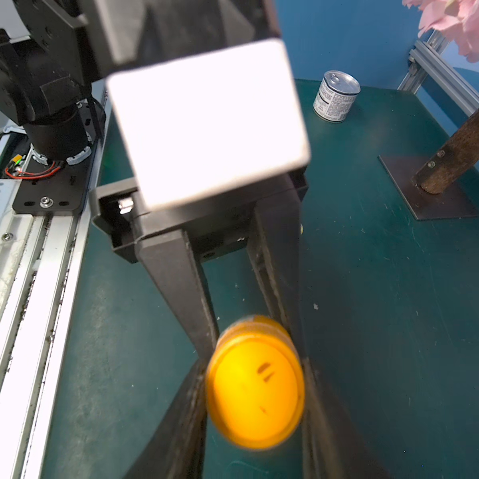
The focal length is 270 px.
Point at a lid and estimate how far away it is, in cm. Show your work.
Pixel: (341, 82)
Edge pixels: (324, 76), (360, 89)
Span in pixels = √((360 − 324)² + (89 − 76)²) = 38 px
True span ≈ 7.6 cm
Depth = focal length × true span ÷ span in pixels = 270 × 7.6 ÷ 38 = 54.0 cm
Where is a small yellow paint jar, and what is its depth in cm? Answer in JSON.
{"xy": [255, 383], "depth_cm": 8.5}
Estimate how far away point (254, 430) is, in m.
0.084
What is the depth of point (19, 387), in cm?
23.1
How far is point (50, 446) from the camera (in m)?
0.215
